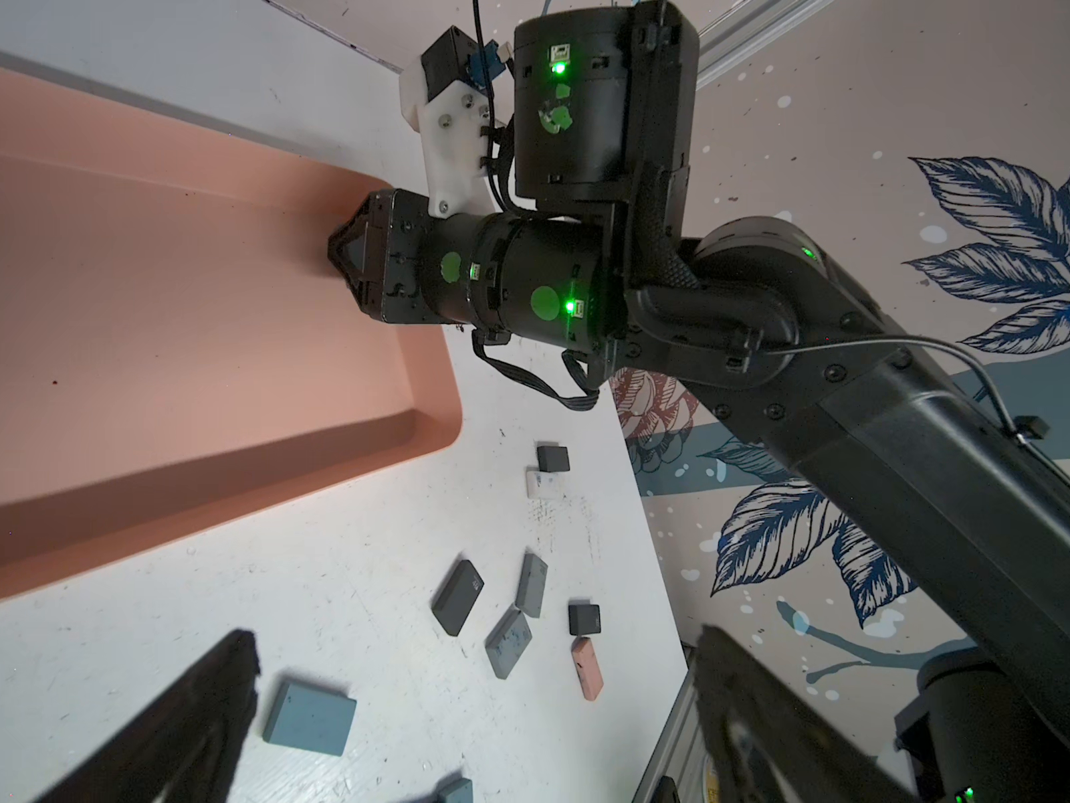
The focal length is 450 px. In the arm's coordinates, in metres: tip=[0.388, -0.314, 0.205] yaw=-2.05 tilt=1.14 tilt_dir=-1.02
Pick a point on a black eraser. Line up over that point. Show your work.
Black eraser: at (459, 592)
Spot straight below the gripper: (172, 628)
Gap right in the image ≈ 0.181 m
Gap up in the image ≈ 0.018 m
Image right, in the arm's axes = (cos(yaw), sin(yaw)) = (cos(-2.05), sin(-2.05)) = (-0.461, -0.887)
Image up, in the arm's axes = (-sin(yaw), cos(yaw)) = (0.887, -0.461)
Move = gap right × image right + gap up × image up = 0.181 × (-0.461, -0.887) + 0.018 × (0.887, -0.461) = (-0.067, -0.169) m
New position = tip + move = (0.388, -0.314) + (-0.067, -0.169) = (0.321, -0.483) m
Length of the move = √((-0.067)² + (-0.169)²) = 0.182 m
Lined up to begin with (within 0.02 m)? 0.182 ≥ 0.02, so no
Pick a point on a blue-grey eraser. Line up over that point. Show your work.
Blue-grey eraser: at (312, 715)
Spot straight below the gripper: (172, 628)
Gap right in the image ≈ 0.073 m
Gap up in the image ≈ -0.040 m
Image right, in the arm's axes = (cos(yaw), sin(yaw)) = (cos(-2.05), sin(-2.05)) = (-0.461, -0.887)
Image up, in the arm's axes = (-sin(yaw), cos(yaw)) = (0.887, -0.461)
Move = gap right × image right + gap up × image up = 0.073 × (-0.461, -0.887) + (-0.040) × (0.887, -0.461) = (-0.069, -0.046) m
New position = tip + move = (0.388, -0.314) + (-0.069, -0.046) = (0.319, -0.360) m
Length of the move = √((-0.069)² + (-0.046)²) = 0.083 m
Lined up to begin with (within 0.02 m)? 0.083 ≥ 0.02, so no
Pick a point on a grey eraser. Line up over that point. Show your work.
Grey eraser: at (531, 589)
Spot straight below the gripper: (172, 628)
Gap right in the image ≈ 0.270 m
Gap up in the image ≈ 0.023 m
Image right, in the arm's axes = (cos(yaw), sin(yaw)) = (cos(-2.05), sin(-2.05)) = (-0.461, -0.887)
Image up, in the arm's axes = (-sin(yaw), cos(yaw)) = (0.887, -0.461)
Move = gap right × image right + gap up × image up = 0.270 × (-0.461, -0.887) + 0.023 × (0.887, -0.461) = (-0.104, -0.250) m
New position = tip + move = (0.388, -0.314) + (-0.104, -0.250) = (0.284, -0.564) m
Length of the move = √((-0.104)² + (-0.250)²) = 0.271 m
Lined up to begin with (within 0.02 m)? 0.271 ≥ 0.02, so no
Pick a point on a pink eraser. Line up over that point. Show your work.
Pink eraser: at (584, 654)
Spot straight below the gripper: (172, 628)
Gap right in the image ≈ 0.356 m
Gap up in the image ≈ -0.028 m
Image right, in the arm's axes = (cos(yaw), sin(yaw)) = (cos(-2.05), sin(-2.05)) = (-0.461, -0.887)
Image up, in the arm's axes = (-sin(yaw), cos(yaw)) = (0.887, -0.461)
Move = gap right × image right + gap up × image up = 0.356 × (-0.461, -0.887) + (-0.028) × (0.887, -0.461) = (-0.189, -0.303) m
New position = tip + move = (0.388, -0.314) + (-0.189, -0.303) = (0.199, -0.617) m
Length of the move = √((-0.189)² + (-0.303)²) = 0.357 m
Lined up to begin with (within 0.02 m)? 0.357 ≥ 0.02, so no
